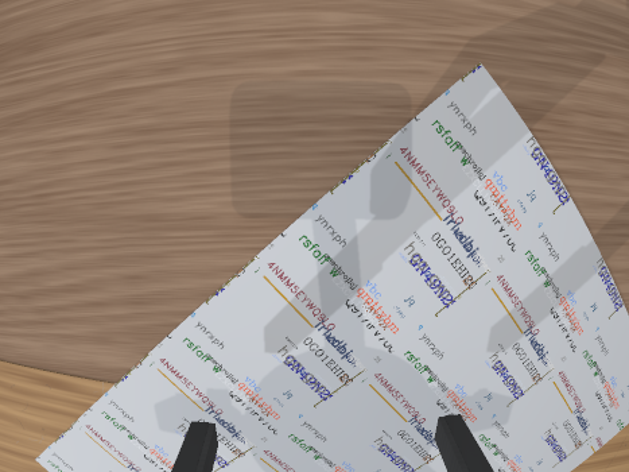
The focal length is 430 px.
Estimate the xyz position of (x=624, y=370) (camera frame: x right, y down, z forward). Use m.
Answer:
(0.162, 0.067, 0.174)

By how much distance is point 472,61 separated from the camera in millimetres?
143

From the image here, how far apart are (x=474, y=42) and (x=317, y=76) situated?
6.1cm

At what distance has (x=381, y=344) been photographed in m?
0.167

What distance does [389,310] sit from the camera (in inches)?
6.44

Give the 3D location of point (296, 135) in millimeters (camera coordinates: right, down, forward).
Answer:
(-6, -36, 150)

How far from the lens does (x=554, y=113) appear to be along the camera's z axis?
5.81 inches

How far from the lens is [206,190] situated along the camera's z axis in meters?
0.154

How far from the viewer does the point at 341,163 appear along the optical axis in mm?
152

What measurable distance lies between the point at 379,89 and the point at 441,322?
9.4 centimetres

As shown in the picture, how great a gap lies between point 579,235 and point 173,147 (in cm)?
16.8

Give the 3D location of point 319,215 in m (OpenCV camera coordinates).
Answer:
(0.002, -0.008, 0.155)

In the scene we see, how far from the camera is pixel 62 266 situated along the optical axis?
160 mm

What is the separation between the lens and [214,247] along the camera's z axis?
6.24 inches

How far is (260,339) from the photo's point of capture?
0.166 m
